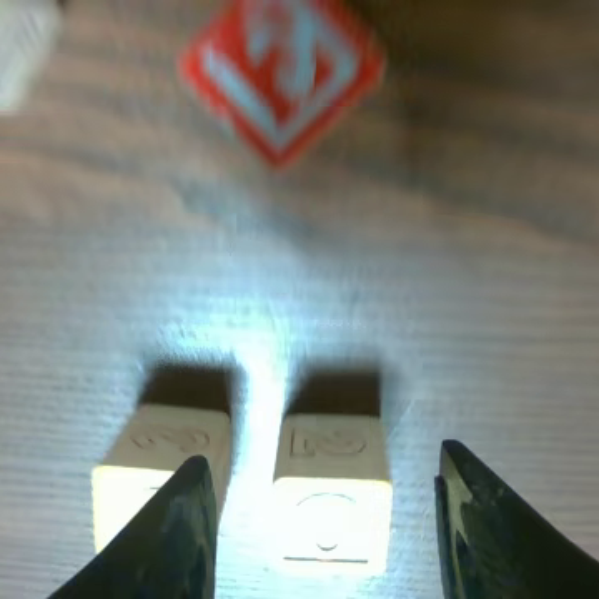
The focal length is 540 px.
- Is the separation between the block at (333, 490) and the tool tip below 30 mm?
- No.
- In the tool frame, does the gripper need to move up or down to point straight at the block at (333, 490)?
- Down.
